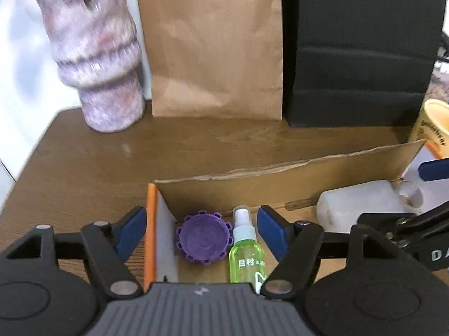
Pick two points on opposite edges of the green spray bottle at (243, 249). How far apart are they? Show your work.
Actual size ≈ 2.9 cm
Edges: (229, 250), (262, 248)
Size in pixels = √((262 - 229)² + (250 - 248)²) = 33 px
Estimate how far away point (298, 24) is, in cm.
28.7
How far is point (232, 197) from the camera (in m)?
0.257
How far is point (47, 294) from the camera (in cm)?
5.0
